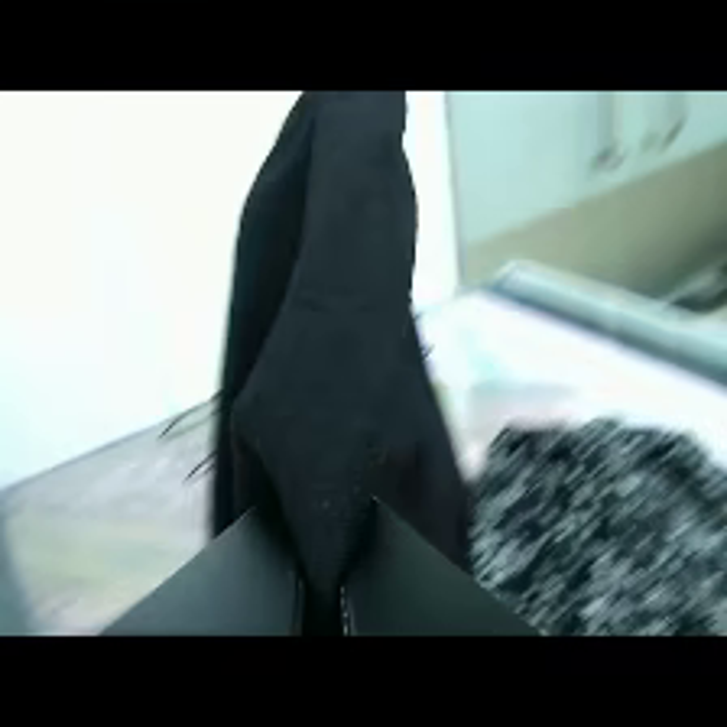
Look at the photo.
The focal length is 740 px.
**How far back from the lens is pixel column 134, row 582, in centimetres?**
around 84.2 centimetres

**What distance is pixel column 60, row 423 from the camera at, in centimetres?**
around 105.5 centimetres

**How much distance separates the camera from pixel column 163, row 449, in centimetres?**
around 109.3 centimetres

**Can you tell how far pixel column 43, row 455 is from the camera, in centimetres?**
around 106.3 centimetres

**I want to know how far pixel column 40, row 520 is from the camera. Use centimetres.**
around 98.4 centimetres

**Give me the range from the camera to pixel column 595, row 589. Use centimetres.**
around 68.0 centimetres

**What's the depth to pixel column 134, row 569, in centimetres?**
around 86.2 centimetres

